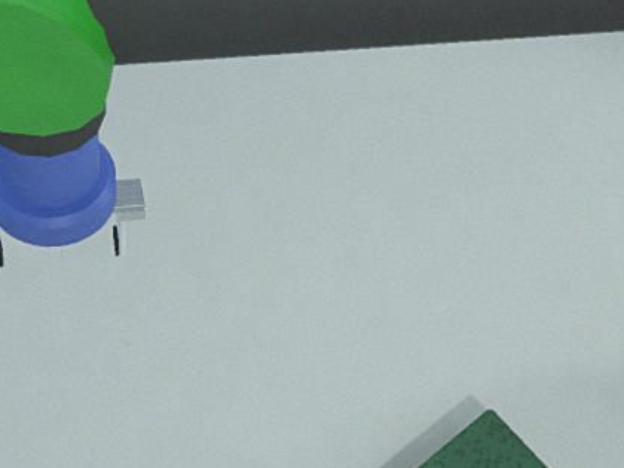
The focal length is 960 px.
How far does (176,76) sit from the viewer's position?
2.622ft

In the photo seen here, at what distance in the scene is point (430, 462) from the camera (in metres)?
0.604

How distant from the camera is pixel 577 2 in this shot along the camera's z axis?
36.1cm

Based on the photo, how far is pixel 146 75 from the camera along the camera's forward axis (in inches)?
31.34

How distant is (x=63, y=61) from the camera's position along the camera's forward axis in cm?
37.7

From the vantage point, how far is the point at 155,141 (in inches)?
29.92

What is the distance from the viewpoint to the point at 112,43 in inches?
15.16

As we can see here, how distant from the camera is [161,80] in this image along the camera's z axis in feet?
2.607
